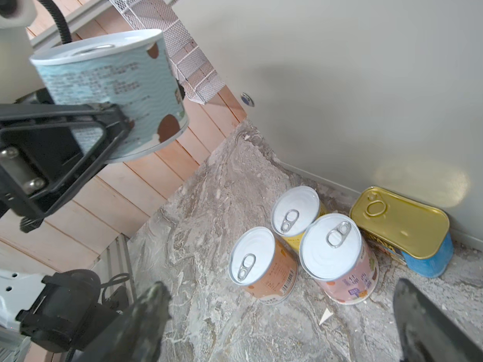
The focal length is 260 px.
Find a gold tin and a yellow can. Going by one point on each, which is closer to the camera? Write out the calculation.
Gold tin: pixel (401, 224), depth ≈ 27.6 cm
Yellow can: pixel (300, 207), depth ≈ 35.4 cm
Comparison: 27.6 < 35.4
Closer to the camera: gold tin
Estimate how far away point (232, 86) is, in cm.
41.6
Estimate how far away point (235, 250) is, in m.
0.363
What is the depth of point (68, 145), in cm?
17.2
